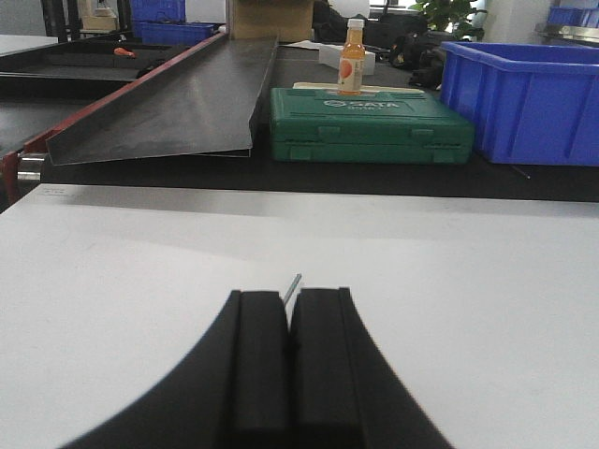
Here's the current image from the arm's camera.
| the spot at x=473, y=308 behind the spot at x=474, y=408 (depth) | 0.122 meters |
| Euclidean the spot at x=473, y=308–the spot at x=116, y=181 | 0.563 meters |
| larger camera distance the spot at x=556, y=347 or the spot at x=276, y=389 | The spot at x=556, y=347 |
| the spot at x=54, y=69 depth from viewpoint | 2.172 meters |
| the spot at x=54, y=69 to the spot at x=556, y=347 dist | 2.323 meters |
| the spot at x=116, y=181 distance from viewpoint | 0.754 meters |
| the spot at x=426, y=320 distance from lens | 0.470 meters |
